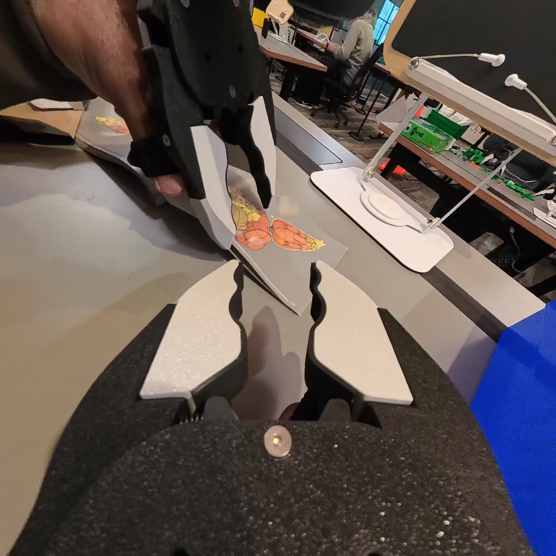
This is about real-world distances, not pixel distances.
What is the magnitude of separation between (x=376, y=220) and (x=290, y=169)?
0.16 meters

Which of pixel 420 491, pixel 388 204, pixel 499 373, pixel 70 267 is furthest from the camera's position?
pixel 388 204

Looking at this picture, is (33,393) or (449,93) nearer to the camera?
(33,393)

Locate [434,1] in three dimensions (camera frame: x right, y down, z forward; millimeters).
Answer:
(198, -349, 295)

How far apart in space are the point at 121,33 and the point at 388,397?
20.3 centimetres

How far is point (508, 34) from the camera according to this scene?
262 millimetres

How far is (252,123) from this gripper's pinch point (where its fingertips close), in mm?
114

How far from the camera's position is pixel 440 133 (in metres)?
1.34

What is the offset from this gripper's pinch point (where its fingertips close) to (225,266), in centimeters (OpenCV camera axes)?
(-2.6, 0.2, -2.6)

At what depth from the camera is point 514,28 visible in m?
0.26

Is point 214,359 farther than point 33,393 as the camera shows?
No

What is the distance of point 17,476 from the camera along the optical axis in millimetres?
105

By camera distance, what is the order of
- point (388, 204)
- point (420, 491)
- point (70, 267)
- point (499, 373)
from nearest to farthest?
point (420, 491) < point (70, 267) < point (499, 373) < point (388, 204)

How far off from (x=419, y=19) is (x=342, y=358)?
18.32 inches

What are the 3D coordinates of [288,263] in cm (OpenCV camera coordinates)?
(1.1, -1.5, 23.6)

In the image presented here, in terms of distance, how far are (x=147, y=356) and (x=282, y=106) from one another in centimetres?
64.5

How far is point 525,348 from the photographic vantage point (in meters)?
0.21

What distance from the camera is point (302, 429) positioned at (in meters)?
0.05

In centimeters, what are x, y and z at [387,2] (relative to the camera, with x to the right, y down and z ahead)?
(220.1, -555.5, 469.8)

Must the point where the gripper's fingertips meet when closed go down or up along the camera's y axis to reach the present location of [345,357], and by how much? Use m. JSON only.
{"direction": "down", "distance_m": 0.033}

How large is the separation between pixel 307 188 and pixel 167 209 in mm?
205

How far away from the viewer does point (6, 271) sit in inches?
6.07

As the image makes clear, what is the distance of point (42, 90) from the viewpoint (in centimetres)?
15.1

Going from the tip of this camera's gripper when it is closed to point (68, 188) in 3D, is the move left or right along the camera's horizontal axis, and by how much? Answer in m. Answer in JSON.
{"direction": "left", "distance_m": 0.190}

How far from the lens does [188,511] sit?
0.04 m

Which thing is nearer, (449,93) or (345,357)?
(345,357)

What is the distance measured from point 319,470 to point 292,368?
0.13 meters
